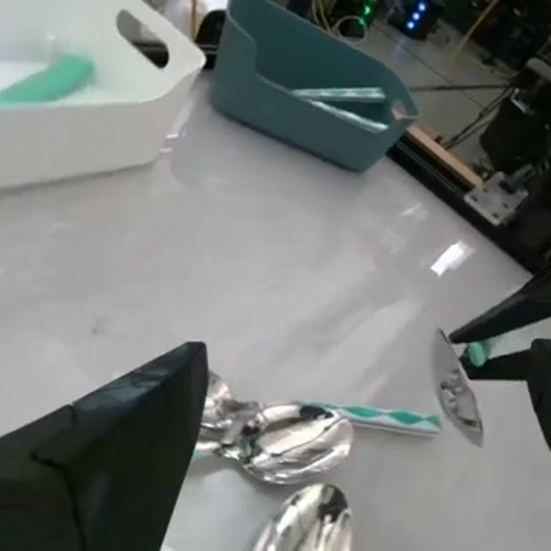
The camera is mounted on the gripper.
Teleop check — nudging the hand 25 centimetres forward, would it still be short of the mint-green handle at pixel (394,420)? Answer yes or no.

No.

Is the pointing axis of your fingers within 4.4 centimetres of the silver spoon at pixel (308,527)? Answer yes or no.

No.

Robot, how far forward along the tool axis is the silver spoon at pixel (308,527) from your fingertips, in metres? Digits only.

0.059

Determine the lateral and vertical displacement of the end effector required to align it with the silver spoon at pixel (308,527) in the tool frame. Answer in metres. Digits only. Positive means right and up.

(-0.013, -0.109)

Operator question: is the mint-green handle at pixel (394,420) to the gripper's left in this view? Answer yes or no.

No.

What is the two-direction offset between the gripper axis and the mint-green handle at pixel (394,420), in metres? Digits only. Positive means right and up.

(0.034, -0.115)

